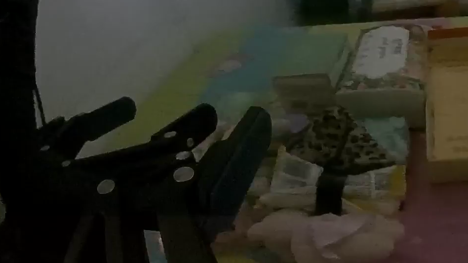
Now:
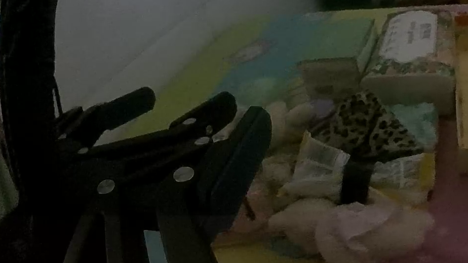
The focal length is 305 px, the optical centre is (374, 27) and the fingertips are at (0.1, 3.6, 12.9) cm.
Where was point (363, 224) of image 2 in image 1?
[336, 233]
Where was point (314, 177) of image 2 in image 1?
[290, 190]
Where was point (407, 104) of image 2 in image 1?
[378, 118]
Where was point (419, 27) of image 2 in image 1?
[391, 42]
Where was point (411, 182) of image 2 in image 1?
[383, 193]
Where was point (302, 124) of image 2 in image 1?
[278, 138]
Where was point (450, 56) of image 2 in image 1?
[421, 71]
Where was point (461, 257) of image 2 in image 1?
out of view
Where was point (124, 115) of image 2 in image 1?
[107, 124]
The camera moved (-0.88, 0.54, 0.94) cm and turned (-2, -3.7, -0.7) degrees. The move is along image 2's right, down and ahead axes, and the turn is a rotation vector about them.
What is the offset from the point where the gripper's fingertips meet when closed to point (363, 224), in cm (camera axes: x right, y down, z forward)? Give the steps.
In image 1: (336, 233)
Lens distortion: too large to triangulate
Depth ≈ 15.6 cm
Right of the camera ≈ -0.7 cm
Down from the camera ≈ 11.9 cm
From the fingertips = (right, down, depth) - fingertips = (-0.7, 11.9, 15.6) - (0.1, 3.6, 12.9) = (-0.8, 8.3, 2.7) cm
Between the fingers? no
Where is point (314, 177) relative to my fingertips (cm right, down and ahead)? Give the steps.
In image 1: (290, 190)
Lens distortion: too large to triangulate
Depth ≈ 19.8 cm
Right of the camera ≈ -4.3 cm
Down from the camera ≈ 10.9 cm
From the fingertips = (right, down, depth) - fingertips = (-4.3, 10.9, 19.8) - (0.1, 3.6, 12.9) = (-4.4, 7.3, 6.9) cm
Between the fingers? no
